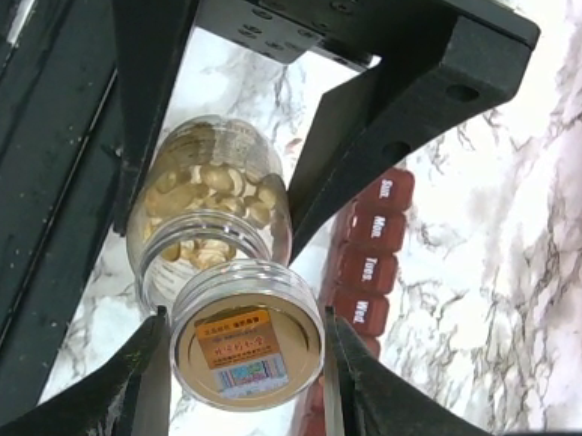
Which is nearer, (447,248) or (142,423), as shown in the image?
(142,423)

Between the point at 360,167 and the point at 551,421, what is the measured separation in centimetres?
35.0

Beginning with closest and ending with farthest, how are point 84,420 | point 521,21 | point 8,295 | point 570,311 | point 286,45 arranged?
point 84,420
point 521,21
point 286,45
point 8,295
point 570,311

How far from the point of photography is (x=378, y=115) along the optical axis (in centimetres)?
15.9

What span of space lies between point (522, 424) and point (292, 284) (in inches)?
13.93

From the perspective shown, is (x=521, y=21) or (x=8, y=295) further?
(x=8, y=295)

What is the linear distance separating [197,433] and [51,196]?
0.588 feet

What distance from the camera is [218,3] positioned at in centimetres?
18.0

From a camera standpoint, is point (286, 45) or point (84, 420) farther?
point (286, 45)

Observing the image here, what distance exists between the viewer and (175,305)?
0.490 feet

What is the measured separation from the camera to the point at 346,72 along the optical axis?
423 mm

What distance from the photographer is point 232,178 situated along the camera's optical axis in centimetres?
17.7

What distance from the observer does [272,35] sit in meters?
0.192

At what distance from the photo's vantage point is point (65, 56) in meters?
0.381

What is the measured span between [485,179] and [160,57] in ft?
1.102

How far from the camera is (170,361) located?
5.36 inches

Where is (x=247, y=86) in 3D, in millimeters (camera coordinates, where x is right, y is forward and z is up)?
(-30, 406, 89)

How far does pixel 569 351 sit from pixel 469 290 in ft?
0.307

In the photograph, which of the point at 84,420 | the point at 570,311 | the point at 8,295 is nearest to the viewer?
the point at 84,420

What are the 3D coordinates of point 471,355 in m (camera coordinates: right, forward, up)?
(0.130, 0.423, -0.099)

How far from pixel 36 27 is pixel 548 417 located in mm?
447

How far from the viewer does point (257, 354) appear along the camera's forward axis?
14.6 centimetres

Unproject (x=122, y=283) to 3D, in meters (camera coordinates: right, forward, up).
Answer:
(-0.108, 0.374, -0.042)
